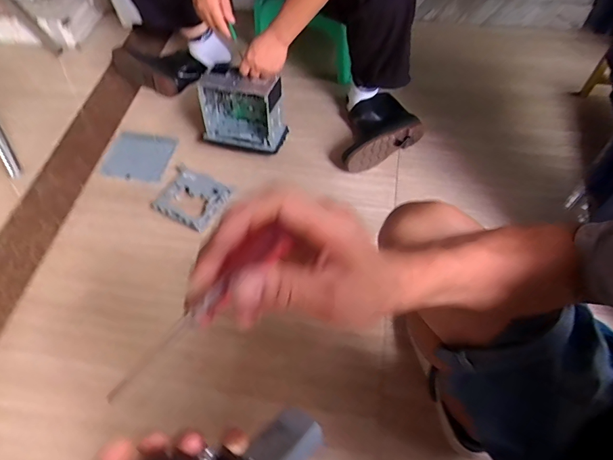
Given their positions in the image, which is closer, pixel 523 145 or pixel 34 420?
pixel 34 420

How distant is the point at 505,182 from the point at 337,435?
2.558 feet

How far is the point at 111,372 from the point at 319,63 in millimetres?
972

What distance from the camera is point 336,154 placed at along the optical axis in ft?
3.507

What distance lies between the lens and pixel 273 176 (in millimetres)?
1098

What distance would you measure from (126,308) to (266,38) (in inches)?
24.94

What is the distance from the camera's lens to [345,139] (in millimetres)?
1090

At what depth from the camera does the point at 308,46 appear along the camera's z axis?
117.4 cm

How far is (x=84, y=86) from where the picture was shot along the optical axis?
1252 millimetres

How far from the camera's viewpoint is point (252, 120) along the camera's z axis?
3.505 feet

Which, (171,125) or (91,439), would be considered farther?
(171,125)

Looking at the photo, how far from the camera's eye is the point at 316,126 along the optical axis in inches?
43.14

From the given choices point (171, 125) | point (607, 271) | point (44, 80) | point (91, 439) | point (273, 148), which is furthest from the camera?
point (44, 80)

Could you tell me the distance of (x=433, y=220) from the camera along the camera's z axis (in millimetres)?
444

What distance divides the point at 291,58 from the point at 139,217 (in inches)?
25.58

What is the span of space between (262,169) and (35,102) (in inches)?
29.10

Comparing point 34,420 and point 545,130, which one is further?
point 545,130

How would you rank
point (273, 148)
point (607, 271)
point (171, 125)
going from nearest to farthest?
point (607, 271), point (273, 148), point (171, 125)

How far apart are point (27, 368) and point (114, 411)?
0.673ft

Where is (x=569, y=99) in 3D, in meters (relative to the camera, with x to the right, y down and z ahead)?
(0.763, -0.380, 1.200)

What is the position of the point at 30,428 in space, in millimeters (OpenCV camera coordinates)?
(-510, 366, 763)

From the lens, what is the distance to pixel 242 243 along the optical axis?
229 mm

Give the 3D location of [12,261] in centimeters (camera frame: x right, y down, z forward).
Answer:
(-68.5, 7.3, 96.4)
